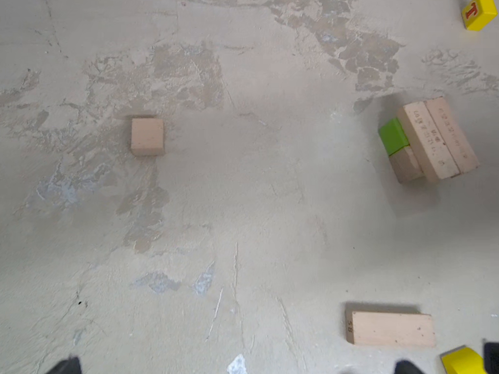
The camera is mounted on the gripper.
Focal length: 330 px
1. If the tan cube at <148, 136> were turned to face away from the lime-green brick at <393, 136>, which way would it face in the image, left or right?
left
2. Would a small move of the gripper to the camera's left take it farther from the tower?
yes
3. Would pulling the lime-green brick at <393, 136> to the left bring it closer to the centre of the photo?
yes
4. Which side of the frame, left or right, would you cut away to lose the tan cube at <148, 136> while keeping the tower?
left
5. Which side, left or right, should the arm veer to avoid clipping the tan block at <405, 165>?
left
